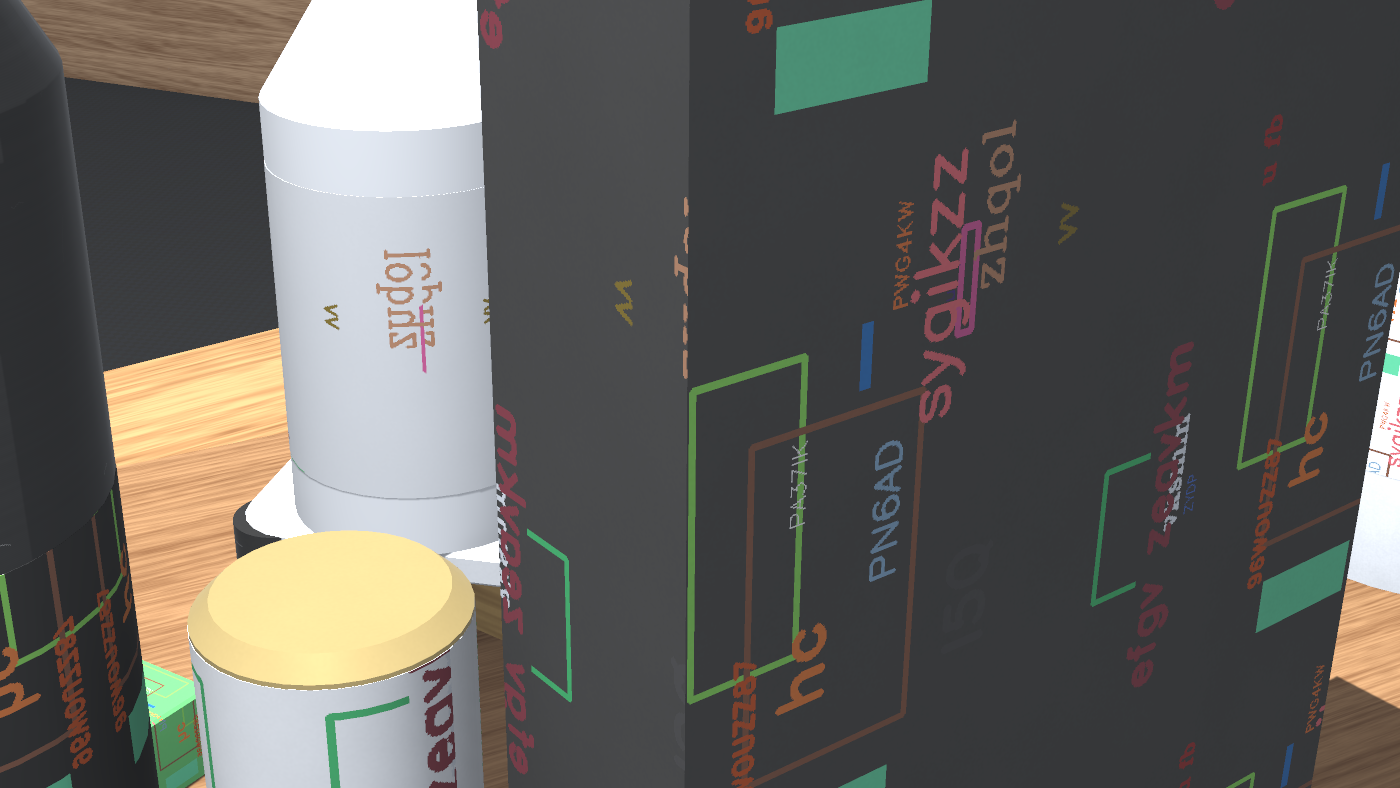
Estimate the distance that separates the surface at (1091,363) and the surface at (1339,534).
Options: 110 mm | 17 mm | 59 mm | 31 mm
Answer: 110 mm
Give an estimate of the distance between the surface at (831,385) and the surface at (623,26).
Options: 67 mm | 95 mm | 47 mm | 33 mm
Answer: 67 mm
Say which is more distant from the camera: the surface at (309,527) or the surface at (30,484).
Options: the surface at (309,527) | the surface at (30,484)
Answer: the surface at (309,527)
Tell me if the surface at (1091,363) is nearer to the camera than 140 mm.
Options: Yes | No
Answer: No
